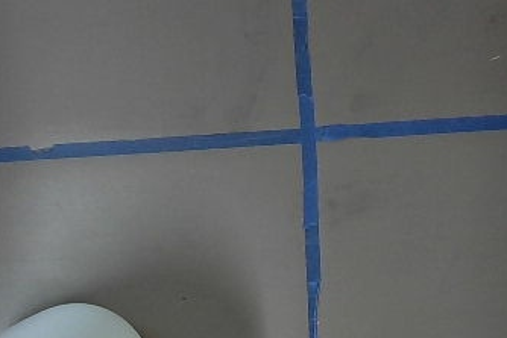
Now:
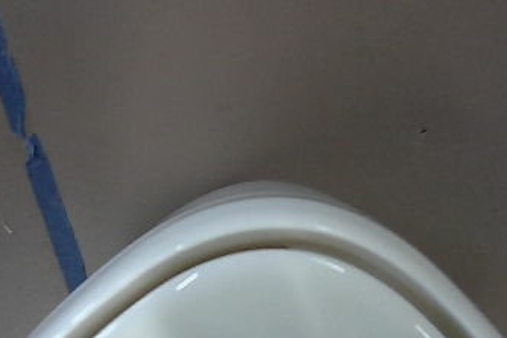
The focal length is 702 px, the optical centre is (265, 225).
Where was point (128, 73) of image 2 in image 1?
[28, 229]
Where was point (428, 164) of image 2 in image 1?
[183, 317]
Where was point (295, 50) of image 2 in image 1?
[122, 239]
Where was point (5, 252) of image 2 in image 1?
out of view
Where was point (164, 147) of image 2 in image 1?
[39, 273]
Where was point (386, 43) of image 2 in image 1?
[172, 247]
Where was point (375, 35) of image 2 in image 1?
[167, 242]
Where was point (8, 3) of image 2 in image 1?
out of view
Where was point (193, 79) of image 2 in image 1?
[63, 241]
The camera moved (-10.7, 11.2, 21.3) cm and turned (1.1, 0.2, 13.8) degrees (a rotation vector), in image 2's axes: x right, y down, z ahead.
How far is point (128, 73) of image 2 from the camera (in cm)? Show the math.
In image 1: (28, 229)
Lens distortion: small
Without the rotation = (28, 229) rotated by (-1.1, -0.2, -13.8) degrees = (34, 299)
Parallax in y = 299 - 73 = 226 px
Pixels from centre = 299 - 225 = 74 px
Depth = (focal length * move down - pixels from centre * move ahead) / parallax = (702 * 11.2 - 74 * 21.3) / 226 = (7862.4 - 1576.2) / 226 = 6286.2 / 226 = 27.8 cm
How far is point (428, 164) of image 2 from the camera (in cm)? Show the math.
In image 1: (183, 317)
Lens distortion: small
Without the rotation = (183, 317) rotated by (-1.1, -0.2, -13.8) degrees = (206, 348)
Parallax in x = 206 - 428 = -222 px
Pixels from centre = 206 - 265 = -59 px
Depth = (focal length * move right - pixels from centre * move ahead) / parallax = (702 * (-10.7) - (-59) * 21.3) / (-222) = (-7511.4 - (-1256.7)) / (-222) = -6254.7 / (-222) = 28.2 cm
